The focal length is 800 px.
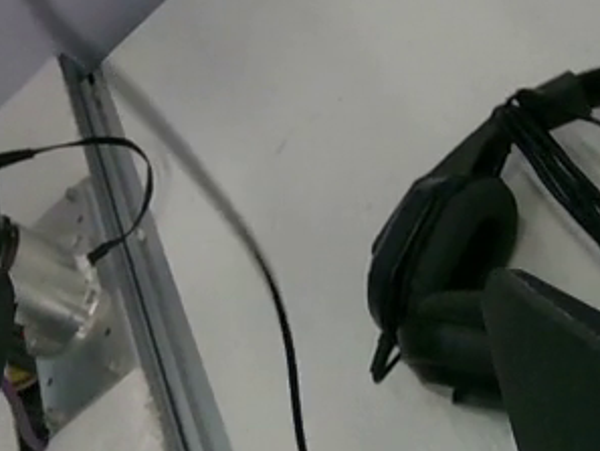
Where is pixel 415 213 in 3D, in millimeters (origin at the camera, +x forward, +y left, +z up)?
(381, -54, 6)

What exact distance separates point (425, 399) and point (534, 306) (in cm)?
30.3

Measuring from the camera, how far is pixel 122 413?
0.529 m

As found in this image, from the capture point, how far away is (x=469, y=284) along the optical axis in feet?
1.286

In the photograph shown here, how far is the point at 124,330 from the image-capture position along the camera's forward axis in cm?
55.6

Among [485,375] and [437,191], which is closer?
[485,375]

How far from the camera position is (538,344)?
12.5 centimetres

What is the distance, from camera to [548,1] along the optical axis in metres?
0.475

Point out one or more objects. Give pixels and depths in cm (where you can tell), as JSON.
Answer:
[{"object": "cable", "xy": [291, 350]}, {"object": "metal rail", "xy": [168, 322], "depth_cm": 54.8}]

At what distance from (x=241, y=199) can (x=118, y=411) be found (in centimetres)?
16.3

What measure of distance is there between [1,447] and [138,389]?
0.139 meters

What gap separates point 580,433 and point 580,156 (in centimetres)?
33.2

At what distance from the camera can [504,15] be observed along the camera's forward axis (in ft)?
1.607

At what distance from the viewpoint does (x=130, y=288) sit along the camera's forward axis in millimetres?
579

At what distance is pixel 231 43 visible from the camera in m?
0.639

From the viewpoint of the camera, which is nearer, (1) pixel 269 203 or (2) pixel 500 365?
(2) pixel 500 365

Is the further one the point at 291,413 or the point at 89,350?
the point at 89,350

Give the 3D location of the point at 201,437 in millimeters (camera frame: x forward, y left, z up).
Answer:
(490, 60, -127)
